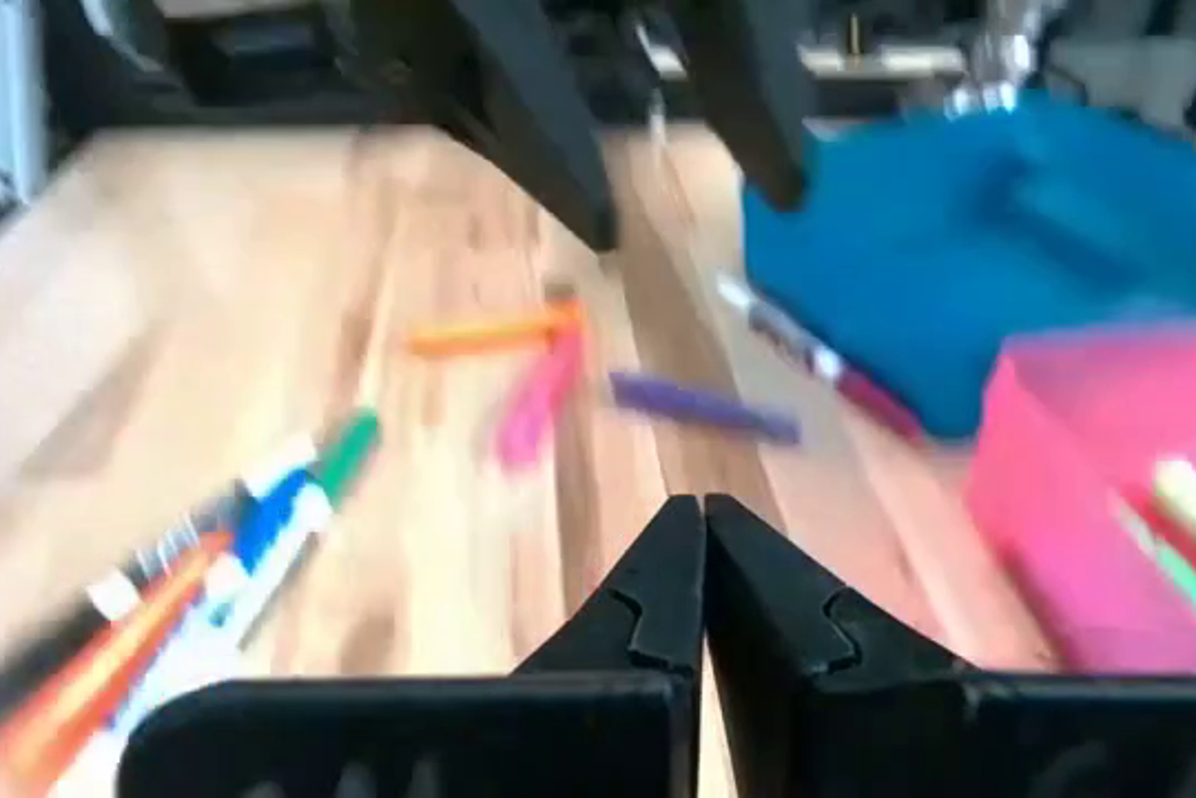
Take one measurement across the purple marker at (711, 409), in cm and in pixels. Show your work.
Actual size ≈ 8.8 cm
Edges: (612, 384), (799, 431)
Apparent size = √((799 - 612)² + (431 - 384)²) = 193 px
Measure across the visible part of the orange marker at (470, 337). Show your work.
Actual size ≈ 8.5 cm
Edges: (411, 350), (578, 316)
Apparent size = √((578 - 411)² + (350 - 316)²) = 170 px
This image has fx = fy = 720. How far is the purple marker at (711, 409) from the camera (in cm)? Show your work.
Depth = focal length · actual size / apparent size = 720 · 8.8 / 193 = 32.8 cm
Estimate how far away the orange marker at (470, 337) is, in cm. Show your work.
Depth = focal length · actual size / apparent size = 720 · 8.5 / 170 = 36.0 cm
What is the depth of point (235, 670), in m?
0.23
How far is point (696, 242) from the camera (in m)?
0.44
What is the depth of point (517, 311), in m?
0.38
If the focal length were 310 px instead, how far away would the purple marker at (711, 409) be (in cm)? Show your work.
Depth = focal length · actual size / apparent size = 310 · 8.8 / 193 = 14.1 cm
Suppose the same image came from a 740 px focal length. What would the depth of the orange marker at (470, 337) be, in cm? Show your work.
Depth = focal length · actual size / apparent size = 740 · 8.5 / 170 = 37.0 cm
